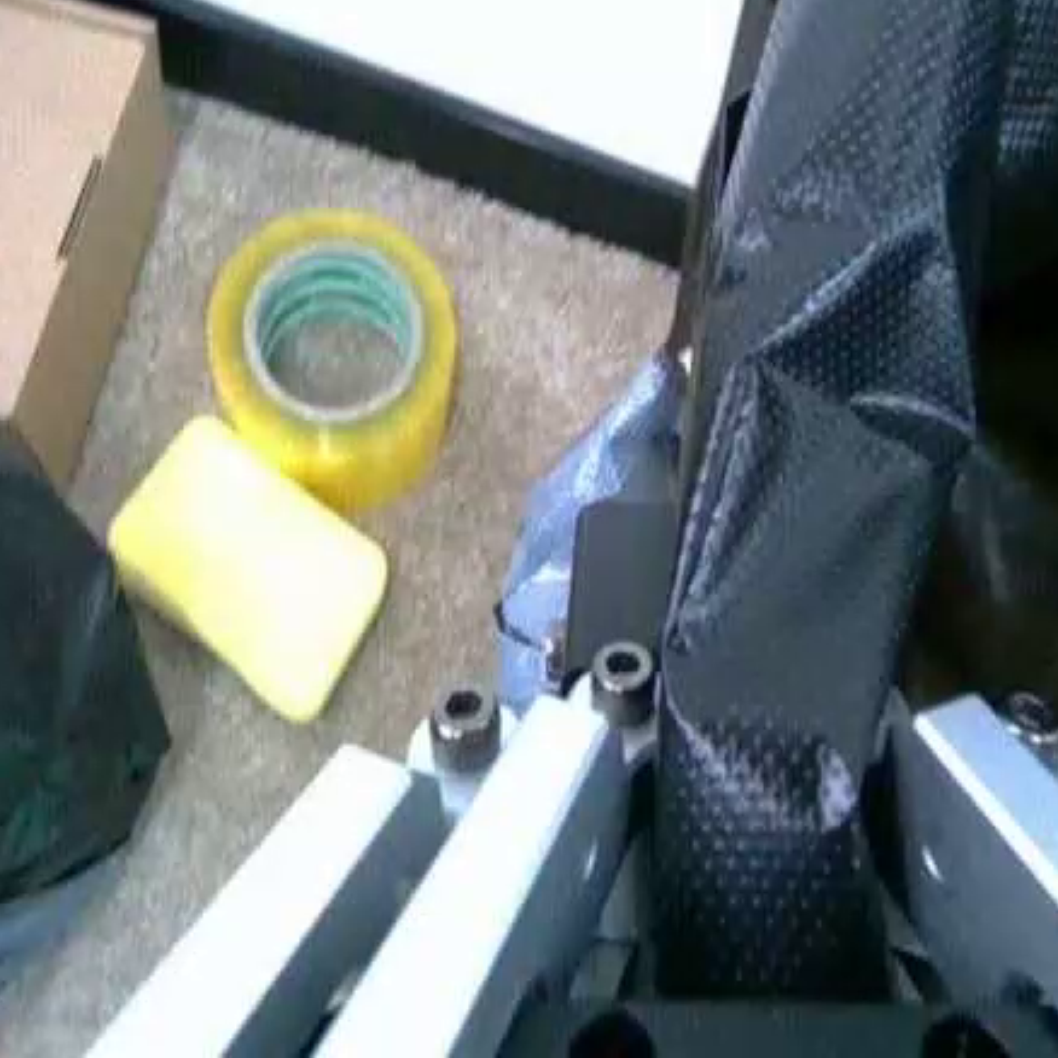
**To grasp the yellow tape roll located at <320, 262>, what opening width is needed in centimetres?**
I'd say 11.9 centimeters.

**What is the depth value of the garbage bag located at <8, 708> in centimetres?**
25.5 centimeters.

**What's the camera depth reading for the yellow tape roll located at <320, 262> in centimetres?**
About 42.3 centimeters.

